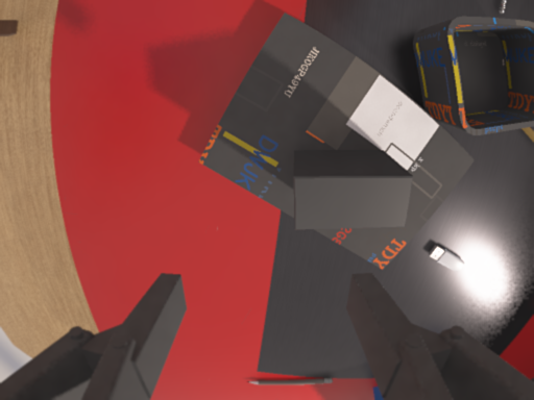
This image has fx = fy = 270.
how far r the fingers from the spot at pixel (236, 66)
I need it in millimetres. Approximately 157 millimeters
Determine the lateral and vertical displacement of the end effector required to align it with the bin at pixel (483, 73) in the end effector's frame. I need it in millimetres. 174 millimeters to the right, 120 millimeters up
I want to know the distance between the gripper fingertips and the book. I need it in millimetres. Approximately 129 millimeters
Move the jaws to point at the pen at (292, 381): how far each way in millimetres? 37 millimeters to the right, 279 millimeters down
For the TCP to reach the spot at pixel (198, 122), what translation is needed in the TCP frame in millimetres? 52 millimeters to the left, 68 millimeters up, 121 millimeters forward
Compute the distance along the gripper's forward axis from the finger tips to the USB stick. I need it in millimetres. Approximately 109 millimeters
Please report the distance between the fingertips and the spot at pixel (216, 285). I need it in millimetres. Approximately 183 millimeters
Do I correct left or right to get aligned with the USB stick? Right
